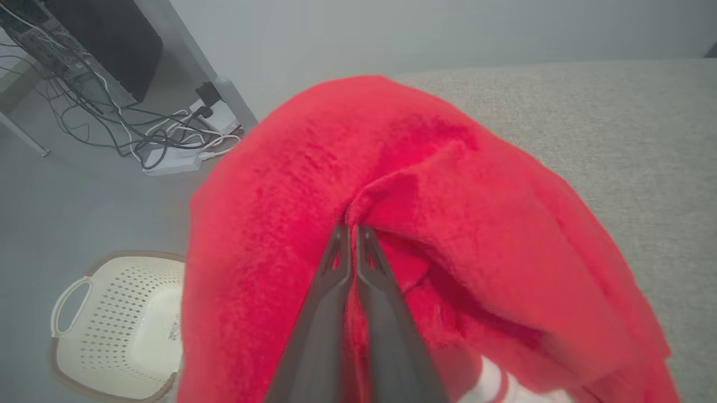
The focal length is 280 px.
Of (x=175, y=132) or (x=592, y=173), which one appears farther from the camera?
(x=175, y=132)

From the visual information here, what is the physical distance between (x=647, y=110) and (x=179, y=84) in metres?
1.437

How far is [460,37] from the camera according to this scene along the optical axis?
0.469 m

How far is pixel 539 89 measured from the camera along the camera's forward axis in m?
0.257

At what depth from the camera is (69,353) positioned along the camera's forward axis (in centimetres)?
48.2

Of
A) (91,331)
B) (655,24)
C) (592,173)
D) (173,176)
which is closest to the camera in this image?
(592,173)

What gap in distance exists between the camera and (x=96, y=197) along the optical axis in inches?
40.37

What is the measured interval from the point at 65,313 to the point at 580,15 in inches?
41.76

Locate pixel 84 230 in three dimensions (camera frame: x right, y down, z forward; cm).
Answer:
(-94.6, 12.5, 92.3)

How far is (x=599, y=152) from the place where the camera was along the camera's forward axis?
0.657 feet

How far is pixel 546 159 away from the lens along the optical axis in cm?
20.5

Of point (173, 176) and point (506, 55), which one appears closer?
point (506, 55)

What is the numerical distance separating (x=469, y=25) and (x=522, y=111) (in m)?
0.297

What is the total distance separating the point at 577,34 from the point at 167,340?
965 mm

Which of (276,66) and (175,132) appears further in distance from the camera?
(175,132)

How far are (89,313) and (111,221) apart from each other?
0.523m

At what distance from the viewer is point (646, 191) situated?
175 mm

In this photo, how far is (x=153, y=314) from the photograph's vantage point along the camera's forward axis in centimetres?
63.0

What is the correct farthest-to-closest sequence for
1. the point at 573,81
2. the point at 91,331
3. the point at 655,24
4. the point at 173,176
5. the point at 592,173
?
the point at 173,176 > the point at 91,331 > the point at 655,24 > the point at 573,81 > the point at 592,173

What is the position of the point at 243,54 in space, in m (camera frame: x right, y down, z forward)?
(-0.230, -0.284, 0.553)

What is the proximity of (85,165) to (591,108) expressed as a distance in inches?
63.28

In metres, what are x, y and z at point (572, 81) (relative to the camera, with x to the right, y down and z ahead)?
(0.205, -0.109, 0.257)

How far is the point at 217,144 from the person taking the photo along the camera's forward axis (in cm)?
91.8
